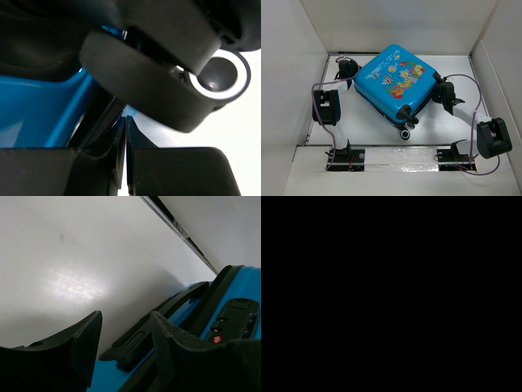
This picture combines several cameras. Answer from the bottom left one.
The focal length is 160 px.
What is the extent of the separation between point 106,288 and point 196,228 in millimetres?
288

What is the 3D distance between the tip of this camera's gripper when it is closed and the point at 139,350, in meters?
0.072

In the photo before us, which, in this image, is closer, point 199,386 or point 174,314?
point 199,386

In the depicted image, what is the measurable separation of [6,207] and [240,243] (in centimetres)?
46.9

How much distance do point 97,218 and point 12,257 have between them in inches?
5.09

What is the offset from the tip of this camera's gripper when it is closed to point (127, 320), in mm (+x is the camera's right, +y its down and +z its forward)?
(-2, 25, 131)

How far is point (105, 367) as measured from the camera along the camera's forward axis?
7.87 inches

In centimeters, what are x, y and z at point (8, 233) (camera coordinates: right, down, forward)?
(-13.4, -6.8, 17.3)

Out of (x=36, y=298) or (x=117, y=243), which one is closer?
(x=36, y=298)

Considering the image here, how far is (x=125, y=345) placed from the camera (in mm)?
215

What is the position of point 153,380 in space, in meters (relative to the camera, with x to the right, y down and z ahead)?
(0.023, 0.091, 0.172)

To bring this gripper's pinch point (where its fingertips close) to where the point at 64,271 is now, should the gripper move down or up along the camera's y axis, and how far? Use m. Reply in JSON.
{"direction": "up", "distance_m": 0.049}

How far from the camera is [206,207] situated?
32.8 cm

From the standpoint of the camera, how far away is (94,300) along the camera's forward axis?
240 mm

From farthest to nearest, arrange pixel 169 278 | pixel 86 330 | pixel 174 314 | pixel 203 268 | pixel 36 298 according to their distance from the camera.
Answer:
pixel 203 268 > pixel 169 278 > pixel 174 314 > pixel 36 298 > pixel 86 330

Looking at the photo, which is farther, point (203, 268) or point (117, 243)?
point (203, 268)

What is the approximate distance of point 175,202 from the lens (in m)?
0.337

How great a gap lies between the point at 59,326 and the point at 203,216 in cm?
36.2

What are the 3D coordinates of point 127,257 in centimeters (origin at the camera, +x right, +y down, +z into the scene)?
(-0.7, -6.7, 28.1)

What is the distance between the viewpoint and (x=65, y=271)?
0.212 meters

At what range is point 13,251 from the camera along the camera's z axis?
17.5cm

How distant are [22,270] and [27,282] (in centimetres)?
1.4

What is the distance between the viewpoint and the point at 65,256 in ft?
0.694

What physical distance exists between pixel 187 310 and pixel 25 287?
0.726ft

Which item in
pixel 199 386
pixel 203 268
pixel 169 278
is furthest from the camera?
pixel 203 268

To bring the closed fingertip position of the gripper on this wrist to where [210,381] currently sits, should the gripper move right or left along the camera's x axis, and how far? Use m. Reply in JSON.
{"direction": "right", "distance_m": 0.028}

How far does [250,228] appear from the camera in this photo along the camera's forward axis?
1.136 ft
